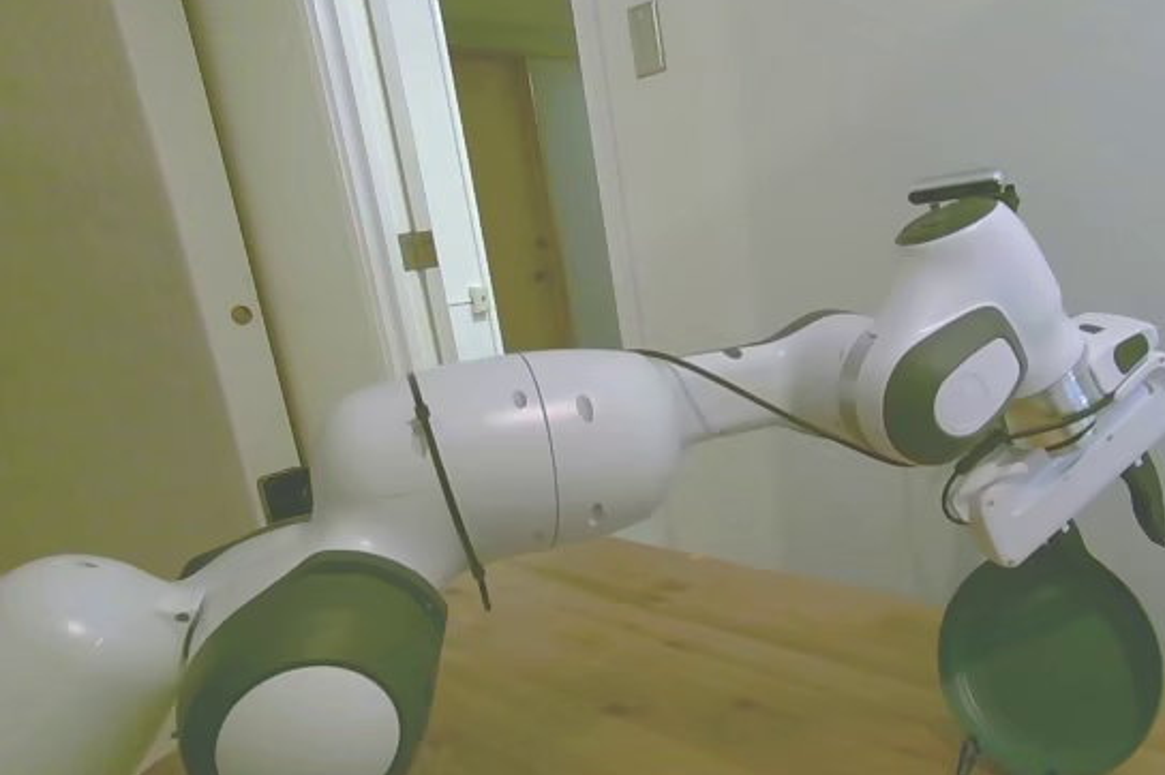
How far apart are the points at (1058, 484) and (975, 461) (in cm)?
6.8
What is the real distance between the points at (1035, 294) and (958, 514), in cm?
17.0
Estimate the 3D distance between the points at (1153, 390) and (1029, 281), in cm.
16.8
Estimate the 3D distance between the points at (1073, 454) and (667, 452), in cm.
33.1
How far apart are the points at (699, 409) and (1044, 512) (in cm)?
26.8
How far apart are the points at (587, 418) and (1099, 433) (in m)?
0.40
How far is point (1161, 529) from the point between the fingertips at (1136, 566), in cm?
3.8
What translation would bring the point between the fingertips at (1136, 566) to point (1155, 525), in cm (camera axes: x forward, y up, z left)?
-1.3, 3.5, -0.8
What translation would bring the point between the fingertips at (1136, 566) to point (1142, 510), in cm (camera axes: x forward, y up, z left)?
-1.3, 4.6, 0.2
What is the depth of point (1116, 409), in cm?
62.0
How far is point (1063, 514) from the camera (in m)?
0.63
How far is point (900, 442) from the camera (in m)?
0.53
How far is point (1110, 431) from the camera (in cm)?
62.1
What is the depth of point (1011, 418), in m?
0.59
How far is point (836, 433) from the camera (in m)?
0.59
